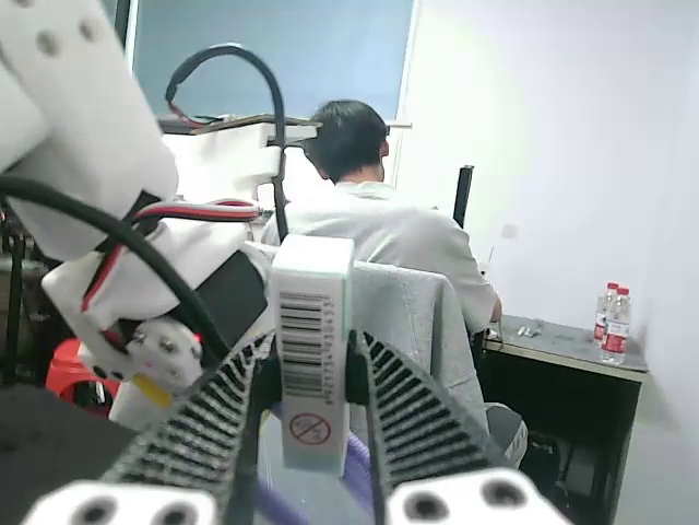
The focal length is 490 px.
Input: Tell me if the surface at (510, 112) is beyond 13 ft from the camera. Return JSON.
Output: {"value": false}
Input: The box at (312, 329): more than 0.66 ft from the lens or not? Return JSON.
Output: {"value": false}
Input: Determine the additional camera distance of the surface at (689, 114) over the surface at (145, 458). Use feet. Return JSON.
Output: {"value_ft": 5.0}
Input: I'm wondering how far the box at (312, 329) is from the surface at (298, 39). Use feet. Return JSON.
Output: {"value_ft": 8.6}
Input: I need to know: is the surface at (298, 39) over 6 ft from the camera? Return JSON.
Output: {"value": true}
Input: Can you tell how far the surface at (250, 386) is from the camera? Use feet. Return JSON.
Output: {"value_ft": 0.3}
